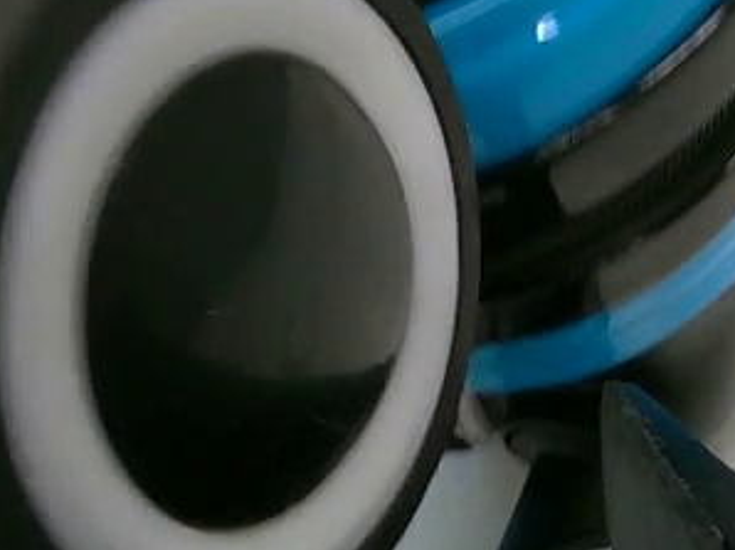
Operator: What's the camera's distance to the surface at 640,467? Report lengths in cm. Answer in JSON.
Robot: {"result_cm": 10.9}
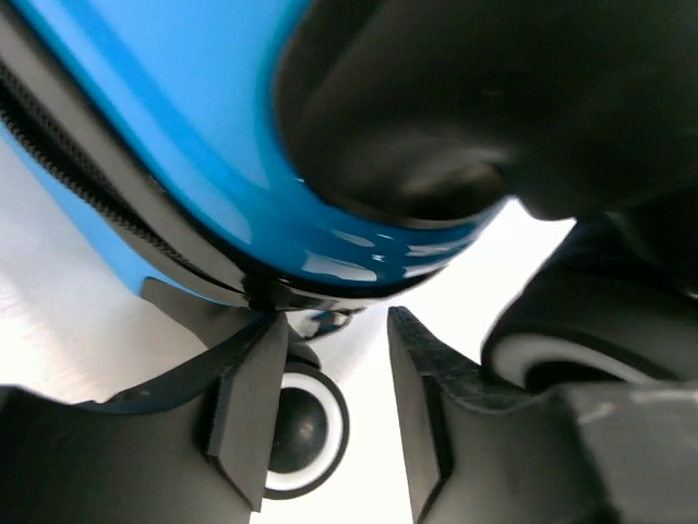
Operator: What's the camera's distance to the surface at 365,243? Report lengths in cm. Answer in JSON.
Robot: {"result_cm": 9.0}
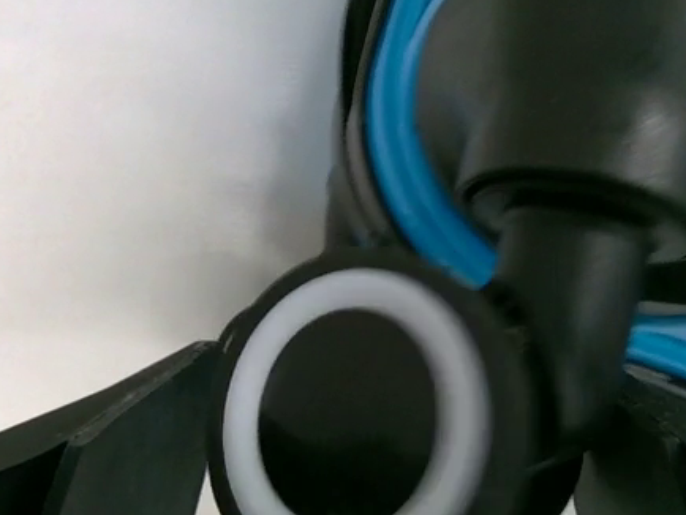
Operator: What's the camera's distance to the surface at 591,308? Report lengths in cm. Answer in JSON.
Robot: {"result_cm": 9.9}
